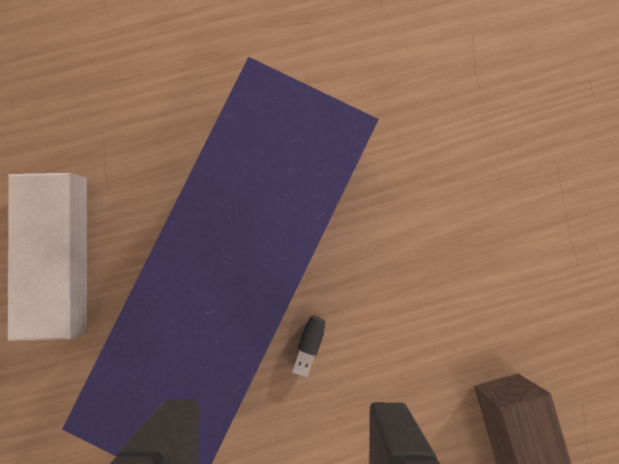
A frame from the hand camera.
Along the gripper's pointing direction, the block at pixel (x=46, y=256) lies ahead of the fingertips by 0.082 metres.
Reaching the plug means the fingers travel 0.007 metres to the right, 0.003 metres up and 0.085 metres forward.
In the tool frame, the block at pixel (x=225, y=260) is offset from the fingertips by 0.025 metres to the left, 0.047 metres up and 0.043 metres forward.
